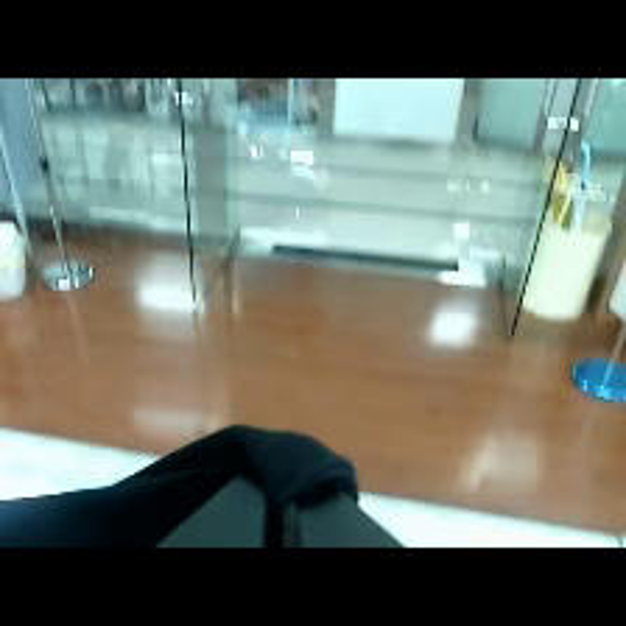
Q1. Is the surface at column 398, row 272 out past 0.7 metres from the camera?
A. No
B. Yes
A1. B

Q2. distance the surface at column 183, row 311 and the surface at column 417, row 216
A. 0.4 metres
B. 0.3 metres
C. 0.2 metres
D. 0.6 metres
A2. D

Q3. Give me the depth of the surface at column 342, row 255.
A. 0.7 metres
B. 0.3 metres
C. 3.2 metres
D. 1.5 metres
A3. D

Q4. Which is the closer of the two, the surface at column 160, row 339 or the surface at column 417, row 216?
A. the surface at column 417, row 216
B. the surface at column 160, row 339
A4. B

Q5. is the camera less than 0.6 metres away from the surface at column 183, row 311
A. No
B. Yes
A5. A

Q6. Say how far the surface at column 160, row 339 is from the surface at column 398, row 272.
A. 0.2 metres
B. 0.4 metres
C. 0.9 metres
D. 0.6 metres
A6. D

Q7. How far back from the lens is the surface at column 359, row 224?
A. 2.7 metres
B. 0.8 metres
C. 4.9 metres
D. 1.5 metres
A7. D

